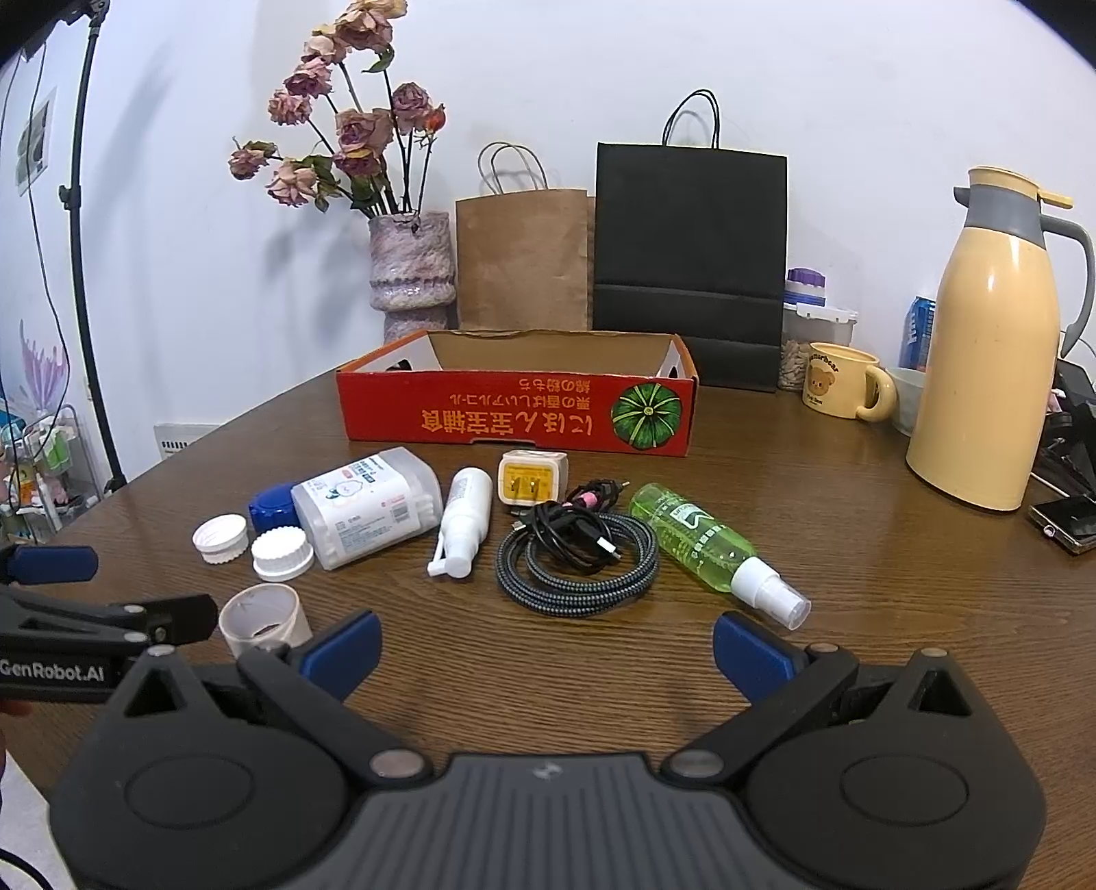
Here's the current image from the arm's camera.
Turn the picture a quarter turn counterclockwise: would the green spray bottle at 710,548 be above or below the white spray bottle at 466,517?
Above
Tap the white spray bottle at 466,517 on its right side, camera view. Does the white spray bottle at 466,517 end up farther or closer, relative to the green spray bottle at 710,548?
Farther
